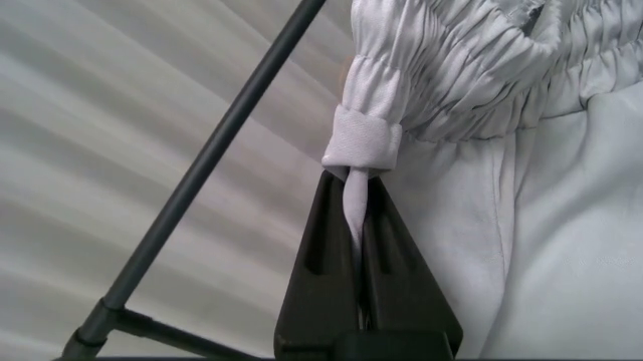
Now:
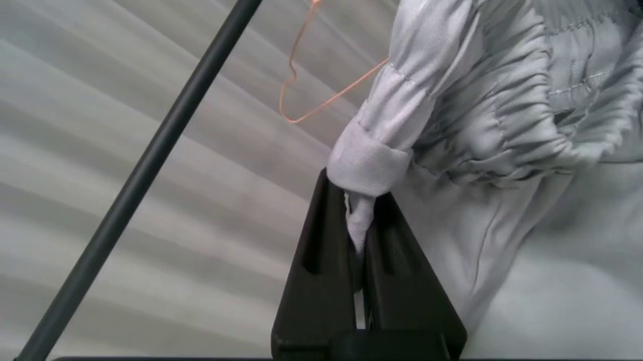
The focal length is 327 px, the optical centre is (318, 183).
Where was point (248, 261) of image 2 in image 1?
[291, 238]
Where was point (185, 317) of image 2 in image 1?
[228, 285]
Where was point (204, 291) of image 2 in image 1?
[247, 262]
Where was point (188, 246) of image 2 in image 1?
[236, 218]
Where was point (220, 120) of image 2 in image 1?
[275, 98]
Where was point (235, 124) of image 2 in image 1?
[289, 103]
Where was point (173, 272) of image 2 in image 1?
[220, 241]
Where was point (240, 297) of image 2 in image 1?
[280, 272]
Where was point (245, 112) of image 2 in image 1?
[299, 92]
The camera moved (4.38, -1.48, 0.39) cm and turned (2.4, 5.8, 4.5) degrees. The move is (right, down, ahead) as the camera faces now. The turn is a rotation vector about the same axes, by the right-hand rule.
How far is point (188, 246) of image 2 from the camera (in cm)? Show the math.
Match in image 1: (236, 218)
Lens distortion: small
Without the rotation = (236, 218) rotated by (-2.4, -5.8, -4.5) degrees = (203, 241)
Parallax in x = 203 - 188 = 15 px
Pixels from centre = 203 - 318 = -115 px
Depth = (focal length * move right - pixels from centre * move ahead) / parallax = (327 * 4.38 - (-115) * 0.39) / 15 = (1432.26 - (-44.85)) / 15 = 1477.11 / 15 = 98.5 cm
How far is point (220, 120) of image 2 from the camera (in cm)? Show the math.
Match in image 1: (275, 98)
Lens distortion: small
Without the rotation = (275, 98) rotated by (-2.4, -5.8, -4.5) degrees = (235, 116)
Parallax in x = 235 - 220 = 15 px
Pixels from centre = 235 - 318 = -83 px
Depth = (focal length * move right - pixels from centre * move ahead) / parallax = (327 * 4.38 - (-83) * 0.39) / 15 = (1432.26 - (-32.37)) / 15 = 1464.63 / 15 = 97.6 cm
